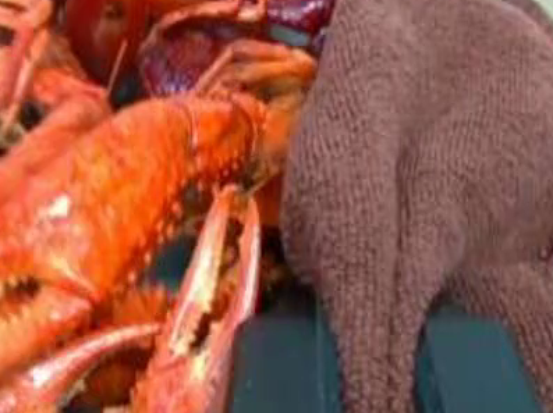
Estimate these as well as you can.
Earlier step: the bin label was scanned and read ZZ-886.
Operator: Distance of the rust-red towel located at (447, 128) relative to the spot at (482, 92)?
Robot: 0.012 m
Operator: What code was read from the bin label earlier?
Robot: The bin label read ZZ-886.
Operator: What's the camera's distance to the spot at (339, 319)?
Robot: 0.114 m
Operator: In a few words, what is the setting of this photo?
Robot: Close-up of a crowded pile
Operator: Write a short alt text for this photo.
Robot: Brown cloth beside orange-red clawed shellfish
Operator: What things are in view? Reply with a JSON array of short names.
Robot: ["orange-red shellfish with claws", "brown ribbed cloth", "dark teal gripper fingers"]
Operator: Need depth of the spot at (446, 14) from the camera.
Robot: 0.154 m
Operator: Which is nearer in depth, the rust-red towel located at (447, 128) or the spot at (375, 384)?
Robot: The spot at (375, 384)
